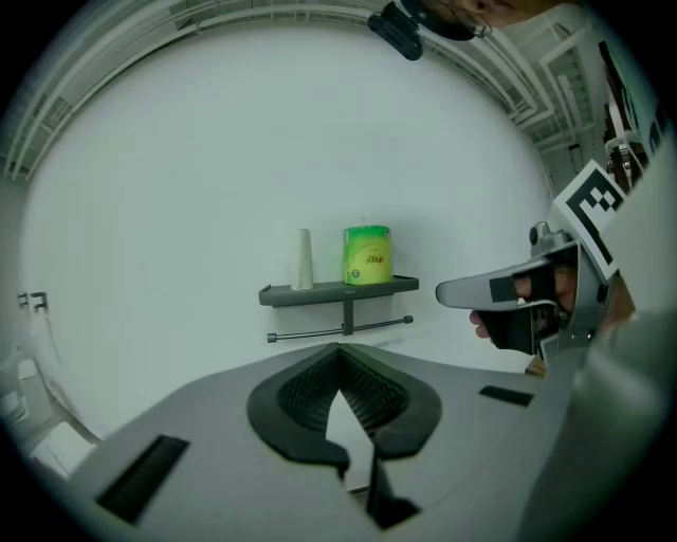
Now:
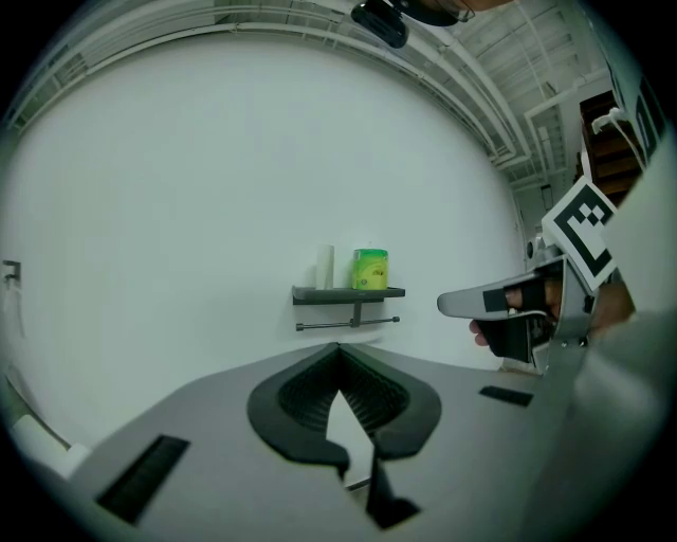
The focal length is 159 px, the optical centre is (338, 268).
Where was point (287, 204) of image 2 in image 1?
[254, 187]
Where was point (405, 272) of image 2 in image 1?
[421, 254]
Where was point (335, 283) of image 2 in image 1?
[319, 277]
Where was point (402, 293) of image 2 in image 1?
[414, 285]
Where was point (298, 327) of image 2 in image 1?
[270, 338]
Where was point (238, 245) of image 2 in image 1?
[206, 243]
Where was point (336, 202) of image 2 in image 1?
[317, 173]
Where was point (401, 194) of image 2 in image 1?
[406, 153]
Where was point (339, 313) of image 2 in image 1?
[328, 316]
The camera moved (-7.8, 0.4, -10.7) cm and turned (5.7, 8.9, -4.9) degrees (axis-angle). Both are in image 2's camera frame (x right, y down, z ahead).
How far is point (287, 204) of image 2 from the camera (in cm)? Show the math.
In image 1: (254, 187)
Lens distortion: too large to triangulate
Depth ≈ 39.6 cm
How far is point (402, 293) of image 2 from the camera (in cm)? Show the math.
In image 1: (414, 285)
Lens distortion: small
Without the rotation = (414, 285) rotated by (-5.7, -8.9, 4.9) degrees = (384, 305)
Disparity in x = 384 − 402 = -18 px
Pixels from centre = 384 − 338 = 46 px
Depth = (focal length × move right − pixels from centre × move ahead) / disparity = (159 × (-7.8) − 46 × (-10.7)) / (-18) = (-1240.2 − (-492.2)) / (-18) = -748 / (-18) = 41.6 cm
